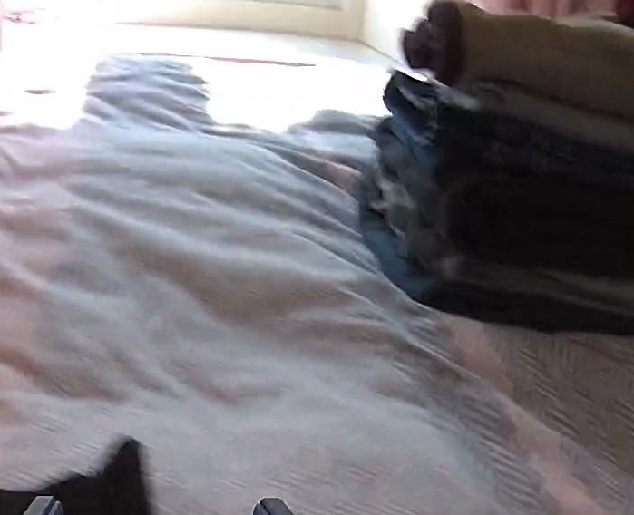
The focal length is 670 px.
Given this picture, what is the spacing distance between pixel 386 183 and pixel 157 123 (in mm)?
384

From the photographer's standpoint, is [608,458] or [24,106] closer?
[608,458]

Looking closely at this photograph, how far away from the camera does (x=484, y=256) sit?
478 mm

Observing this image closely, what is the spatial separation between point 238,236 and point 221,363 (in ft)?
0.541

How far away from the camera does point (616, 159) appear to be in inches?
18.37

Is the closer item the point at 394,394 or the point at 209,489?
the point at 209,489

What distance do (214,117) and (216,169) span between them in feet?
0.771

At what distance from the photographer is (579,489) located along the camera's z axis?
0.986 feet

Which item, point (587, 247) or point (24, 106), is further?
point (24, 106)

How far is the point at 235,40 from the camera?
6.790ft

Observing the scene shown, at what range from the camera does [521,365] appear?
1.317 ft

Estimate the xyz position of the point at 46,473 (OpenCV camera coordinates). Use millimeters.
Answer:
(-111, 90, 255)

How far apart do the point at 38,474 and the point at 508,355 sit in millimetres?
284

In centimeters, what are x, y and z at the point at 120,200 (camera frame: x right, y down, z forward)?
(-16.8, -5.1, 56.8)

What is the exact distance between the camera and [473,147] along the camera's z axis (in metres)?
0.464

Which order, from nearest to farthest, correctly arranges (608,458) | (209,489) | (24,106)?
(209,489) → (608,458) → (24,106)

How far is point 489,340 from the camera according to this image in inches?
16.69

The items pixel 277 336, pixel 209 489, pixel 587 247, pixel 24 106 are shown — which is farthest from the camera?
pixel 24 106

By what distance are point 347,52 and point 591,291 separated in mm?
1790

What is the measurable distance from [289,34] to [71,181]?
192.9 centimetres

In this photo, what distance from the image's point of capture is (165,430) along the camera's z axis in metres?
0.295

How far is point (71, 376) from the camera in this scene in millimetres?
338

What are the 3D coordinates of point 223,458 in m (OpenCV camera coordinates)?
(-0.038, 0.085, 0.277)
